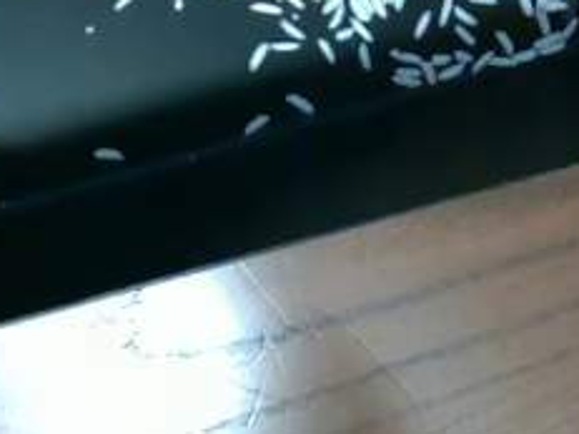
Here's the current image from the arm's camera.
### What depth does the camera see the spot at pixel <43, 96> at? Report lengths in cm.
18.2 centimeters.

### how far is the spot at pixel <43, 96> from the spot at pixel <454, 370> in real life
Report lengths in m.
0.136 meters.

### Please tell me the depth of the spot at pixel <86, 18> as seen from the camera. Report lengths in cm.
17.7 centimeters.

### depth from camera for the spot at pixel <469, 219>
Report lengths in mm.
218 millimeters.

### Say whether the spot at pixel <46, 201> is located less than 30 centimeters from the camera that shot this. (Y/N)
Y.

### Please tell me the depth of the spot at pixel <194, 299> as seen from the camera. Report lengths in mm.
210 millimeters.

